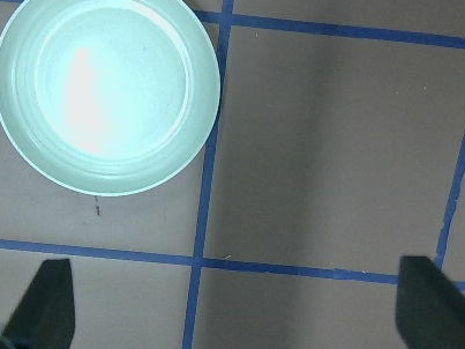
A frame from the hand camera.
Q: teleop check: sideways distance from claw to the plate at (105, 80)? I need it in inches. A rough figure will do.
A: 4 in to the left
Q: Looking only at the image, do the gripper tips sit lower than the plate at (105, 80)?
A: Yes
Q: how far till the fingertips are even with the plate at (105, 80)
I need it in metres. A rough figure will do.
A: About 0.33 m
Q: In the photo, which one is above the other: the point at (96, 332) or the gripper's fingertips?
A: The gripper's fingertips
